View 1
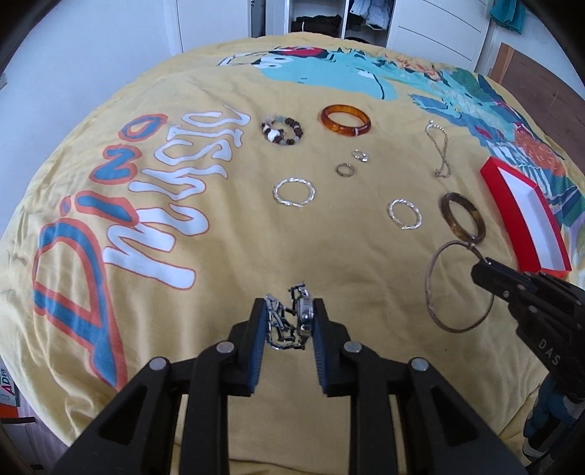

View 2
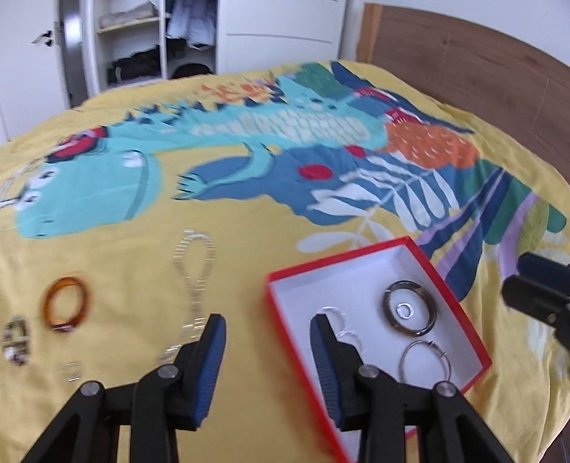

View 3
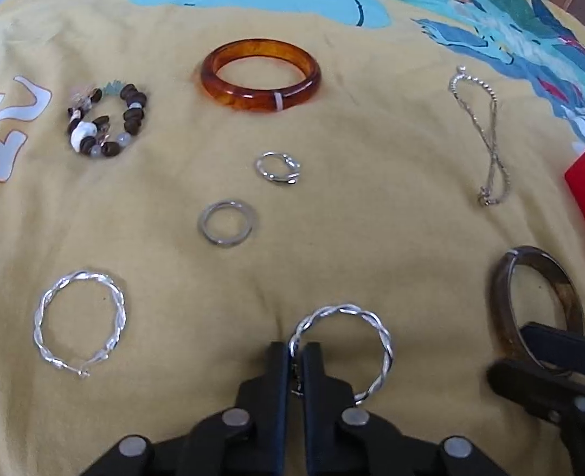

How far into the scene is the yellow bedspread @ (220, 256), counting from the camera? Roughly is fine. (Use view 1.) 17 cm or so.
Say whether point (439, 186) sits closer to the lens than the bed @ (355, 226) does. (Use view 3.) No.
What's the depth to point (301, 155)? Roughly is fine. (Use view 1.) It's about 25 cm away.
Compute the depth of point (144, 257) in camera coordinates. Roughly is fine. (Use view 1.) It's 16 cm away.
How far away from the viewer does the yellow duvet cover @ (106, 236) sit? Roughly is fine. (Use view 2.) Approximately 32 cm.
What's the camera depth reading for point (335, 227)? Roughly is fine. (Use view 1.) About 20 cm from the camera.
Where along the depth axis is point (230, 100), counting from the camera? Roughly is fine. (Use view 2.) Depth: 74 cm.
